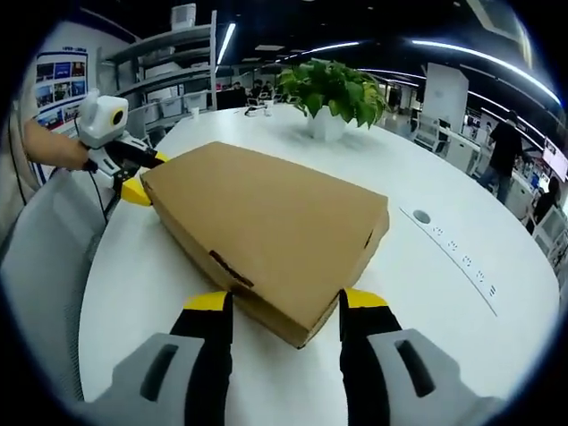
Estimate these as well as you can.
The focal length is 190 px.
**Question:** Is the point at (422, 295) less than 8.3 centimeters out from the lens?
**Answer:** No

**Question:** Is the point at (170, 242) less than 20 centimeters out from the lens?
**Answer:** No

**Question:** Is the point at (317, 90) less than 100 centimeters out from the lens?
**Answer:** Yes

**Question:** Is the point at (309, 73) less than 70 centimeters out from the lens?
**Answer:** Yes

